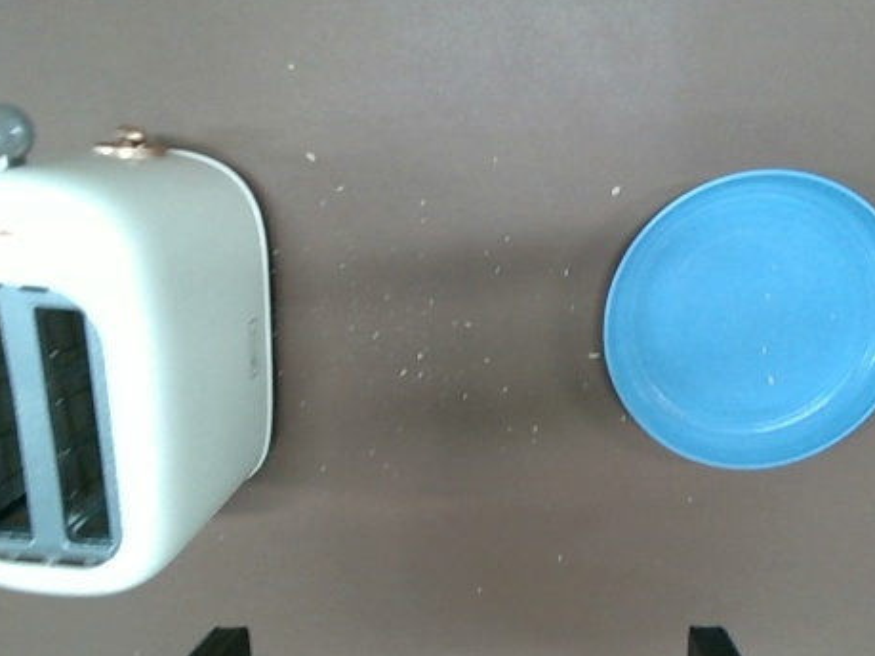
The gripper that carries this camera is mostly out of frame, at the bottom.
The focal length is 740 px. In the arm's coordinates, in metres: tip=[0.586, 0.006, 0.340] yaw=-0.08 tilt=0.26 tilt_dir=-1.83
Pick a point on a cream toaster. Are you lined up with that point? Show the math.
Cream toaster: at (84, 384)
Going straight down, the gripper lands at: (526, 281)
Offset right in the picture ~ -0.224 m
Offset up in the picture ~ -0.019 m
Picture right, in the arm's axes = (cos(yaw), sin(yaw)) = (cos(-0.08), sin(-0.08)) = (0.997, -0.080)
Picture up, in the arm's axes = (-sin(yaw), cos(yaw)) = (0.080, 0.997)
Move = offset right * picture right + offset up * picture up = -0.224 * (0.997, -0.080) + (-0.019) * (0.080, 0.997) = (-0.225, -0.001) m
New position = tip + move = (0.586, 0.006) + (-0.225, -0.001) = (0.361, 0.005) m
Length of the move = sqrt((-0.225)**2 + (-0.001)**2) = 0.225 m
Lined up (within 0.02 m)? 0.225 >= 0.02, so no
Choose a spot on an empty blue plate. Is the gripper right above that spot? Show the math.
Empty blue plate: at (761, 317)
Going straight down, the gripper lands at: (526, 281)
Offset right in the picture ~ 0.157 m
Offset up in the picture ~ -0.026 m
Picture right, in the arm's axes = (cos(yaw), sin(yaw)) = (cos(-0.08), sin(-0.08)) = (0.997, -0.080)
Picture up, in the arm's axes = (-sin(yaw), cos(yaw)) = (0.080, 0.997)
Move = offset right * picture right + offset up * picture up = 0.157 * (0.997, -0.080) + (-0.026) * (0.080, 0.997) = (0.154, -0.038) m
New position = tip + move = (0.586, 0.006) + (0.154, -0.038) = (0.740, -0.032) m
Length of the move = sqrt(0.154**2 + (-0.038)**2) = 0.159 m
Lined up (within 0.02 m)? 0.159 >= 0.02, so no
